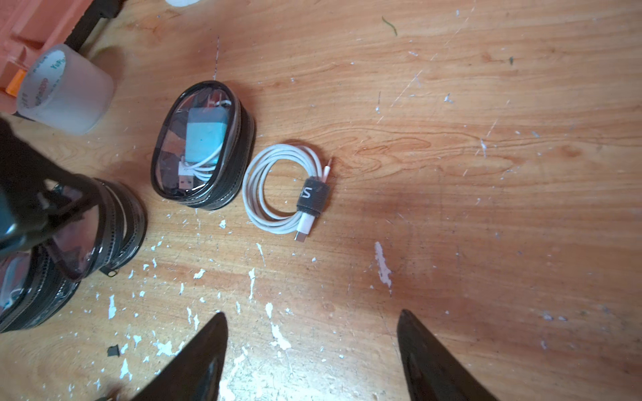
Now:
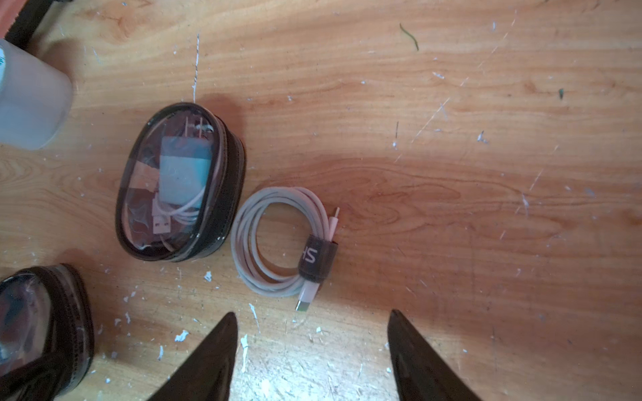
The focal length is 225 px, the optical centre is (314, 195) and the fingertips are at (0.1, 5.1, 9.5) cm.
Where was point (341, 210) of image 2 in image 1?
[333, 162]
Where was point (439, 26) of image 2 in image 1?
[413, 16]
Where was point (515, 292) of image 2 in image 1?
[476, 216]
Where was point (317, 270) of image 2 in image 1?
[312, 203]
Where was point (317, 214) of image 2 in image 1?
[313, 165]
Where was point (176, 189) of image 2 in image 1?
[199, 148]
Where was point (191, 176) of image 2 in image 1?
[211, 137]
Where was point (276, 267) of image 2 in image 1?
[279, 212]
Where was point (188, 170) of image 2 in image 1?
[209, 132]
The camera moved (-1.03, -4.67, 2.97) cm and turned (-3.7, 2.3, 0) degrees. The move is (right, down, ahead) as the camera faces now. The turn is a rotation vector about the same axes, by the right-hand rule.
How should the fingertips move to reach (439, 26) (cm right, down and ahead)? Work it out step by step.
In image 1: (413, 16)
Lens distortion: small, but non-square pixels can throw off triangulation
Depth by eye ~ 16.3 cm
Right of the camera ~ 9.1 cm
Down from the camera ~ -11.4 cm
From the fingertips = (right, down, depth) - fingertips = (9.1, -11.4, 16.3) - (0.1, 5.1, 9.5) = (9.0, -16.5, 6.8) cm
Between the fingers? no
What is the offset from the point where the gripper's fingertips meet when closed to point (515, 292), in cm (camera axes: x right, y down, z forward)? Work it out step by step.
In image 1: (476, 216)
Lens distortion: small
Without the rotation = (476, 216) rotated by (3.7, -2.3, 0) degrees = (462, 201)
Disparity in y = 201 - 292 = -91 px
Pixels from centre = 201 - 195 = 6 px
Depth = (focal length * move down - pixels from centre * move ahead) / disparity = (225 * (-4.67) - 6 * 2.97) / (-91) = (-1050.75 - 17.82) / (-91) = -1068.57 / (-91) = 11.7 cm
Right of the camera ~ 10.5 cm
Down from the camera ~ 4.8 cm
From the fingertips = (right, down, depth) - fingertips = (10.5, 4.8, 11.7) - (0.1, 5.1, 9.5) = (10.4, -0.3, 2.2) cm
Between the fingers? no
